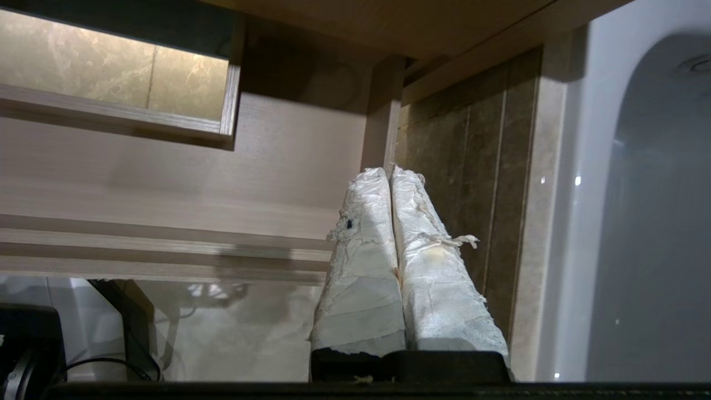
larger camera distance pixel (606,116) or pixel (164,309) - pixel (164,309)
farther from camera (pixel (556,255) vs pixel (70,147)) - pixel (70,147)
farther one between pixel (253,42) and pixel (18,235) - pixel (253,42)
